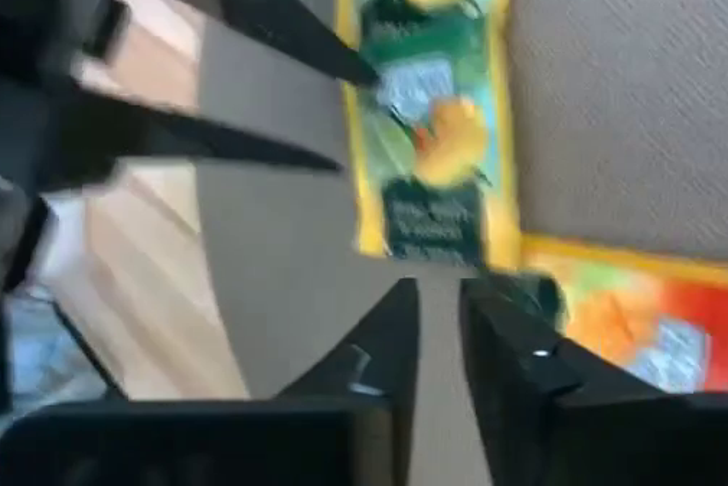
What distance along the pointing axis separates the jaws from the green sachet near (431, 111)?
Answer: Around 0.057 m forward.
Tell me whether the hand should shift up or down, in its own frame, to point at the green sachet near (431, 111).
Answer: Go up.
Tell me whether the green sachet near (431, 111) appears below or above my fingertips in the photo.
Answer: In the photo, the green sachet near (431, 111) is above the fingertips.
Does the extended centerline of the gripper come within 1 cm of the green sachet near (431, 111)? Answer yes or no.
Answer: no
